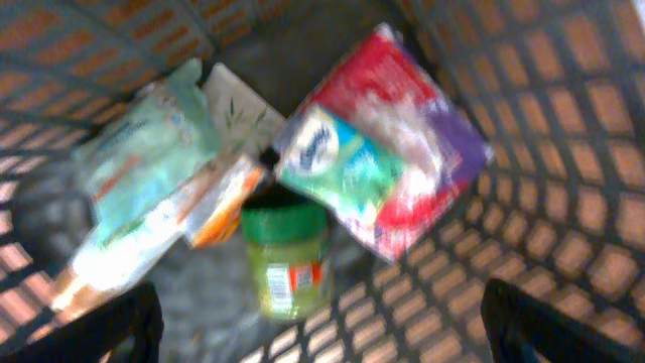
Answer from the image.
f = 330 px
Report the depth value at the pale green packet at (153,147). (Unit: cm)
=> approximately 21.6cm
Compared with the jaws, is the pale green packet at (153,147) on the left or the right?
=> left
